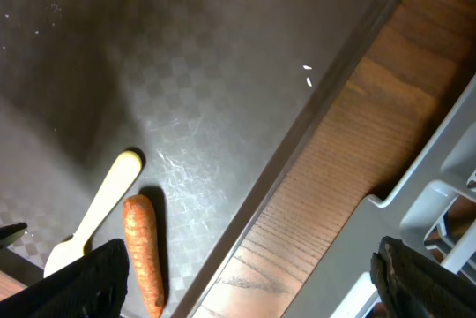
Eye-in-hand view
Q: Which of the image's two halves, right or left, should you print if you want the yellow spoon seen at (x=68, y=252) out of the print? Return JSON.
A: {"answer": "right"}
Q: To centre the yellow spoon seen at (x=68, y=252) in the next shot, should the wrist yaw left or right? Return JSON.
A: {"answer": "left"}
